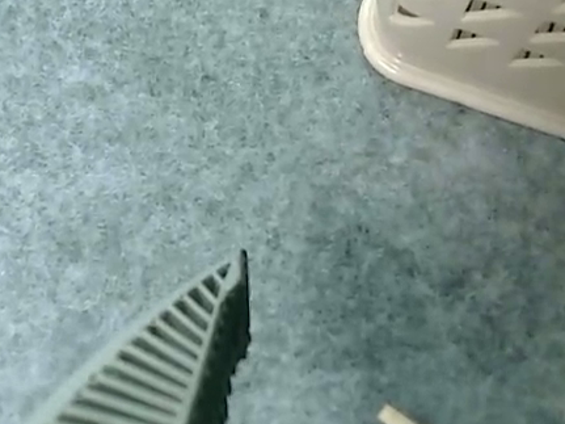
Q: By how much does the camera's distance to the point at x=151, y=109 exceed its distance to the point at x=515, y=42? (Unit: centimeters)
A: Roughly 4.5 centimetres.
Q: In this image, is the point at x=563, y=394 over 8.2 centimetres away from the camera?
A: Yes
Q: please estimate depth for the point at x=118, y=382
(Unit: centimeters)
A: The depth is 9.1 centimetres.
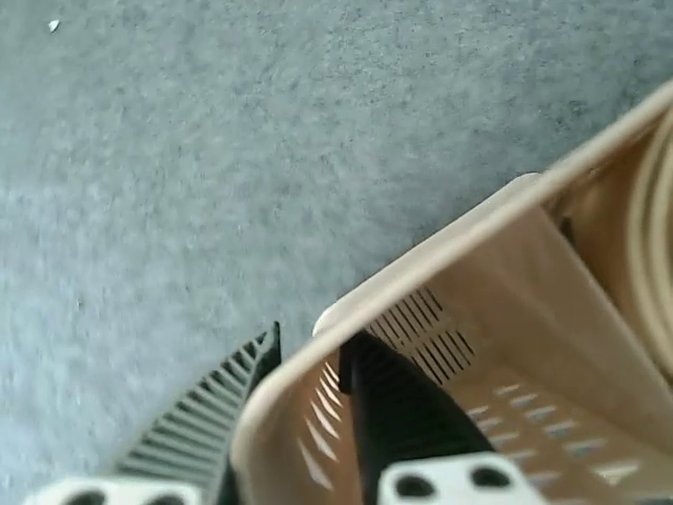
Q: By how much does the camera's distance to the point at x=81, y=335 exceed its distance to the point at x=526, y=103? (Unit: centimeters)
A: Roughly 4.3 centimetres.
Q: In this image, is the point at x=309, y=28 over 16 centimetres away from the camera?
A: Yes
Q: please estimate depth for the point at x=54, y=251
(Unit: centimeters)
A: The depth is 27.7 centimetres.
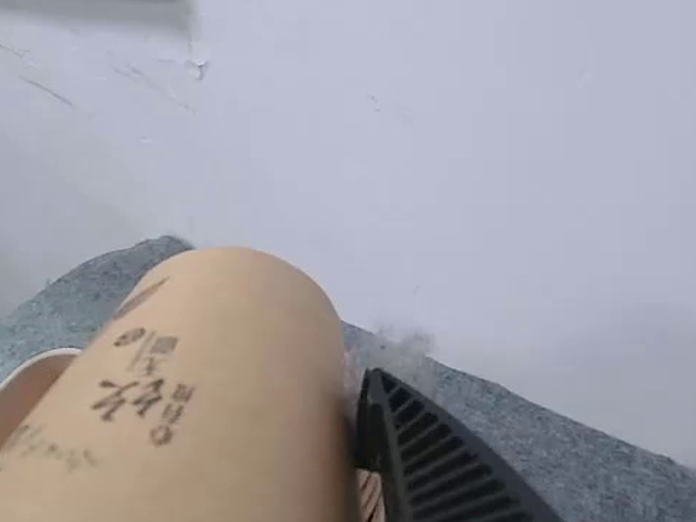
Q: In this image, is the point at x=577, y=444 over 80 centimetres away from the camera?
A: No
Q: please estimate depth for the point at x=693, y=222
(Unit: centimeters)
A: The depth is 30.8 centimetres.
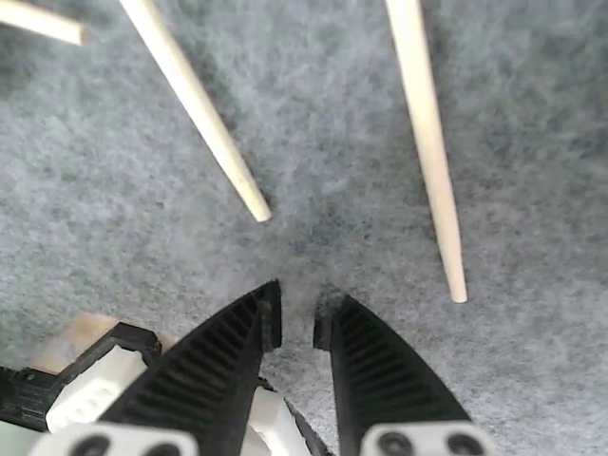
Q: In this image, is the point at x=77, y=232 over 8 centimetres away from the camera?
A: Yes
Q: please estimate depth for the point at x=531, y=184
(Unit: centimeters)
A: The depth is 10.4 centimetres.
